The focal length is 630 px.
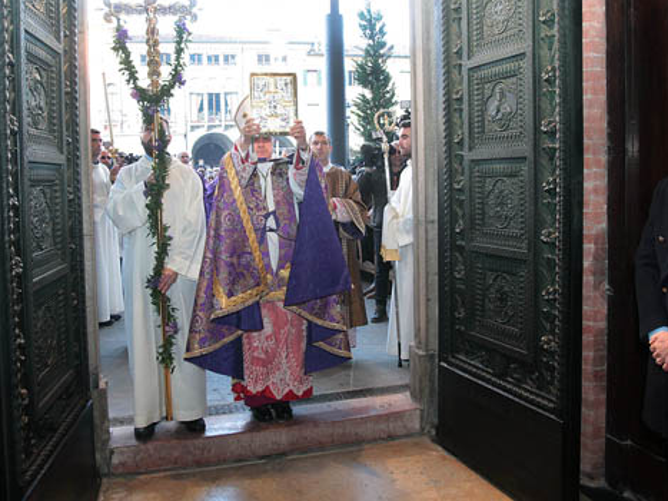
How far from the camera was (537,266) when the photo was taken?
3276mm

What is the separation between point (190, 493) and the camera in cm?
346

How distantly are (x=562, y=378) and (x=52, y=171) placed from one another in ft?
8.44

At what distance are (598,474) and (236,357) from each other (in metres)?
2.21

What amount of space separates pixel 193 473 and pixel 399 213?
262 cm

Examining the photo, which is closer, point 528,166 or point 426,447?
point 528,166

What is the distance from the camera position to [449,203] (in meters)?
3.92

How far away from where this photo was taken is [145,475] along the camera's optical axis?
12.0ft

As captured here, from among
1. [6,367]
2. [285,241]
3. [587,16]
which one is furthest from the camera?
[285,241]

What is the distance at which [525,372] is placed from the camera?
11.1 ft

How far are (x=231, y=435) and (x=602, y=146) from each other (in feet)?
8.95

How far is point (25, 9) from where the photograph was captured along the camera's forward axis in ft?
7.66

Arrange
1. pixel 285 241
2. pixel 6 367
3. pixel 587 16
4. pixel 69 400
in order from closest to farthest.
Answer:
pixel 6 367, pixel 69 400, pixel 587 16, pixel 285 241

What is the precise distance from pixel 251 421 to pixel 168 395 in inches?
22.8

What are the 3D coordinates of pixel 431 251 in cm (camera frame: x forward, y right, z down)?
(421, 64, 0)

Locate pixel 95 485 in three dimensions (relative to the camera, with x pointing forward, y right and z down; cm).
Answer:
(334, -131, 129)

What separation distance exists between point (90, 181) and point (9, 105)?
1.38 metres

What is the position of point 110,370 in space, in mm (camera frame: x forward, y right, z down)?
(5398, -1977, 1058)

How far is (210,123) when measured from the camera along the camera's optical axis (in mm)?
31680

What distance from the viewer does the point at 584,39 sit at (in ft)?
11.5

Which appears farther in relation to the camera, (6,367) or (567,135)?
(567,135)

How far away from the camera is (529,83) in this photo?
3.22 metres

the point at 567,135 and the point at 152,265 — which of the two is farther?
the point at 152,265
